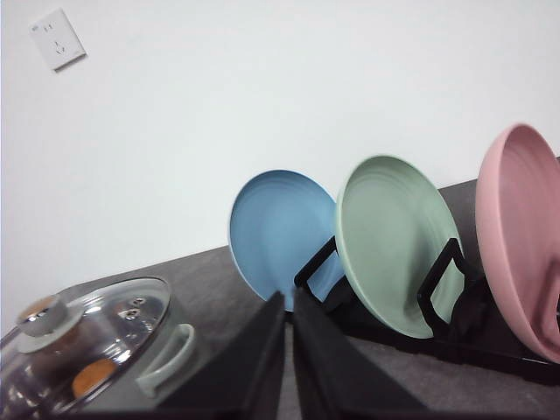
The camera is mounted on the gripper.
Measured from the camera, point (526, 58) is 63.9 centimetres away.
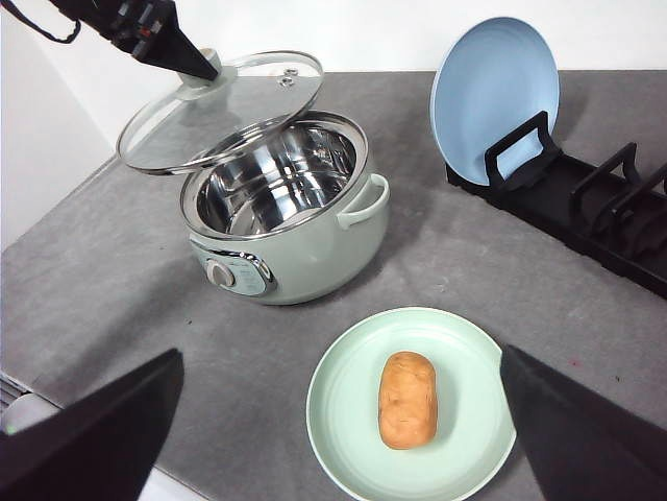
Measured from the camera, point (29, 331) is 68.7 centimetres away.
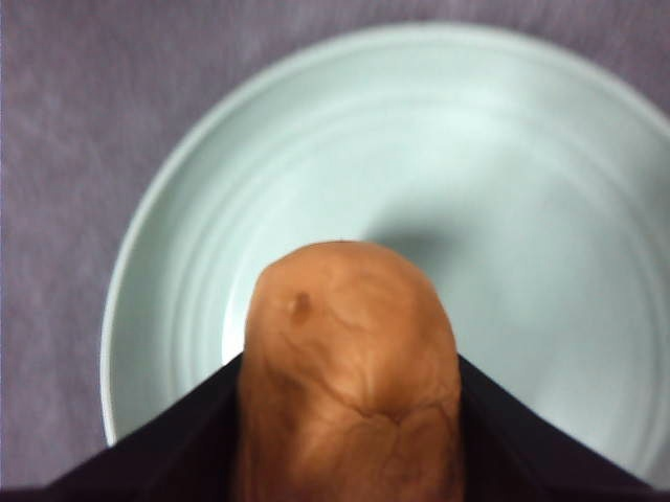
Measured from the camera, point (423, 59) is 15.5 centimetres away.
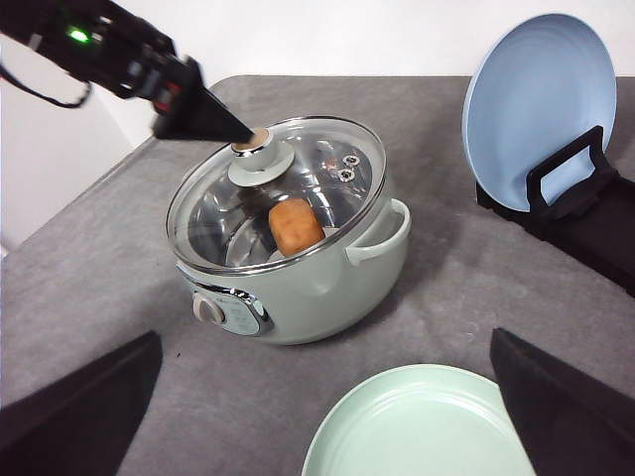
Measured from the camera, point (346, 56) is 88.6 centimetres away.
